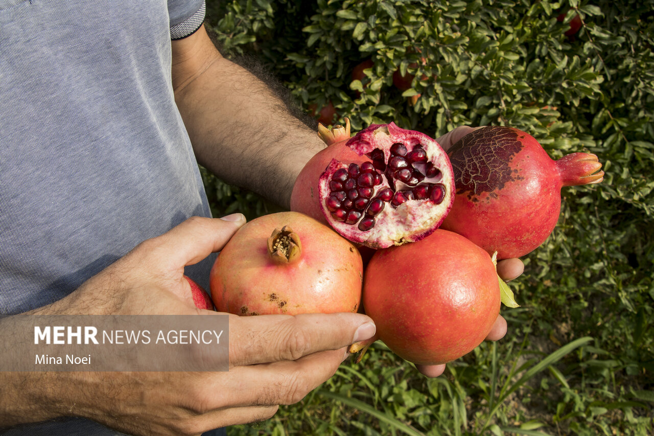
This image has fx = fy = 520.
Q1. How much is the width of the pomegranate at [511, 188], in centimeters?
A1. 8 cm.

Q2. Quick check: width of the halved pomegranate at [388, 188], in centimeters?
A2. 8 cm.

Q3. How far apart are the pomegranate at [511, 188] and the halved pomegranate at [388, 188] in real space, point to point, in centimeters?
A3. 7 cm.

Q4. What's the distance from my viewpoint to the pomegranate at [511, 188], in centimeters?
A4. 30 cm.

